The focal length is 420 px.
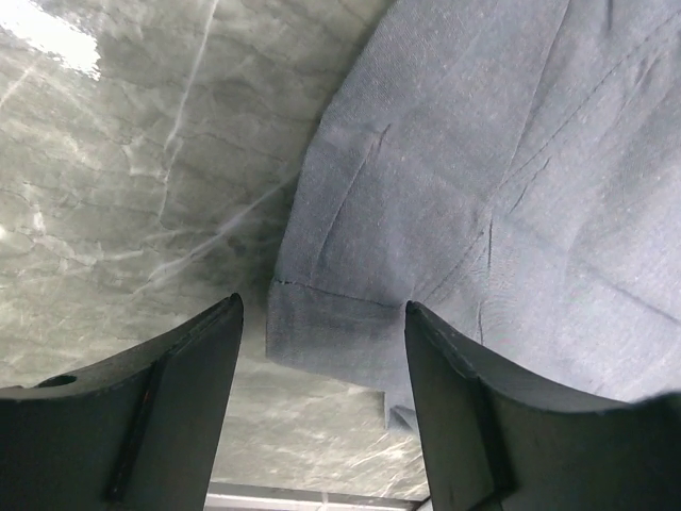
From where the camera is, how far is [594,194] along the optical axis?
167 mm

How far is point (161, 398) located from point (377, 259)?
97mm

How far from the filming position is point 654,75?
0.475ft

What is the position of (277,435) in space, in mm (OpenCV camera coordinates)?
(-33, 94, 219)

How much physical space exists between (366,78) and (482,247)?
0.086 m

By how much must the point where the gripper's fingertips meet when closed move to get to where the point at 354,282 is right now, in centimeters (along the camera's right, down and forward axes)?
(1.2, -0.8, 1.7)

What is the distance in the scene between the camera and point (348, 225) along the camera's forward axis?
0.493 ft

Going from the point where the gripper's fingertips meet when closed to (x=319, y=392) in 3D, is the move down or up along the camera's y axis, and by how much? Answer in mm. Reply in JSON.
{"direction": "down", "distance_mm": 49}

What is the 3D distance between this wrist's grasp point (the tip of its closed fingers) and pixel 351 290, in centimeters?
2.2

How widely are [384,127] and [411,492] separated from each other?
27.5 cm

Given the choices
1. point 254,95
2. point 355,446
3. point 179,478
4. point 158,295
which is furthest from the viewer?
point 355,446

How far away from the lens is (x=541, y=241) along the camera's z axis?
17.6 cm

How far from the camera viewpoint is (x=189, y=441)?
10.0 centimetres

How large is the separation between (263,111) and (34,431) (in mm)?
97

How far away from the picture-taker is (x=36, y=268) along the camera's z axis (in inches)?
5.20

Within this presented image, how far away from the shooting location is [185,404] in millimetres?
98

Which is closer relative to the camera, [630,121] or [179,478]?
[179,478]

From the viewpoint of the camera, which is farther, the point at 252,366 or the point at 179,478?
the point at 252,366

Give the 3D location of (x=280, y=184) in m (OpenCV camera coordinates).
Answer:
(-0.019, -0.024, 0.137)

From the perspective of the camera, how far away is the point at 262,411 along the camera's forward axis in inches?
8.01

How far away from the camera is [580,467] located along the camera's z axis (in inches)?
1.87

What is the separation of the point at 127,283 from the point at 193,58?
79 millimetres

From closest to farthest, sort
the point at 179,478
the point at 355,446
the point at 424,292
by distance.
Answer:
1. the point at 179,478
2. the point at 424,292
3. the point at 355,446

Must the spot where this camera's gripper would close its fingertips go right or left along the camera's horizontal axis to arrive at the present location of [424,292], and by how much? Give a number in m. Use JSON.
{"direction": "right", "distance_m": 0.042}

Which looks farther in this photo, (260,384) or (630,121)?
(260,384)

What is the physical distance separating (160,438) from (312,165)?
0.290 feet

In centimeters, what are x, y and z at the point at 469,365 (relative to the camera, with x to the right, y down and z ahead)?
(2.7, 2.2, 8.7)
